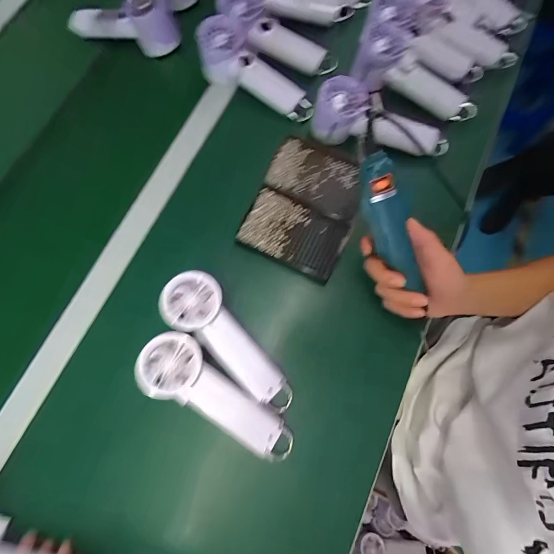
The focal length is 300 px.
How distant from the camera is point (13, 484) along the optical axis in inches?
14.19

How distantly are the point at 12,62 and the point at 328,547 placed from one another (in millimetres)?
950

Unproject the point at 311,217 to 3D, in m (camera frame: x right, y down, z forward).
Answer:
(0.048, -0.083, 0.414)

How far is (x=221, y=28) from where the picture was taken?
42.2 cm

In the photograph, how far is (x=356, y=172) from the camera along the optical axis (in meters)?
0.43

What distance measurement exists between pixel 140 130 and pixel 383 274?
59.4cm

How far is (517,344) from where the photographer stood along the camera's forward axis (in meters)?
0.36

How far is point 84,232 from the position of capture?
80.9 centimetres

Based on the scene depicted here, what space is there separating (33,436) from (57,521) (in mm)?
108

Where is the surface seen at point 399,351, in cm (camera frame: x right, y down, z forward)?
(20.2, 12.2, 49.4)

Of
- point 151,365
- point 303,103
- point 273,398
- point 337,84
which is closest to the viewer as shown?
point 151,365

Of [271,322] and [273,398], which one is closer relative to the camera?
[273,398]

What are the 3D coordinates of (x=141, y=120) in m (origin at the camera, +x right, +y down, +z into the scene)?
(-0.279, -0.322, 0.617)

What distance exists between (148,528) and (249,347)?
0.933ft

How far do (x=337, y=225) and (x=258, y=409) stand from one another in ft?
0.82

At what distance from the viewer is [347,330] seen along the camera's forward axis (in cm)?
52.1

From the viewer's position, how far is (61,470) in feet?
1.29

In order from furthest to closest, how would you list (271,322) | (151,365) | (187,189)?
1. (271,322)
2. (187,189)
3. (151,365)

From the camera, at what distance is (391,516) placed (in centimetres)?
81.5

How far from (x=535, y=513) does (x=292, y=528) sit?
0.30m

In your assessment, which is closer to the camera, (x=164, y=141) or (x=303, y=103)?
(x=303, y=103)

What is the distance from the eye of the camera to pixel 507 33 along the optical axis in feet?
1.54

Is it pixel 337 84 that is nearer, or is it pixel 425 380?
pixel 337 84
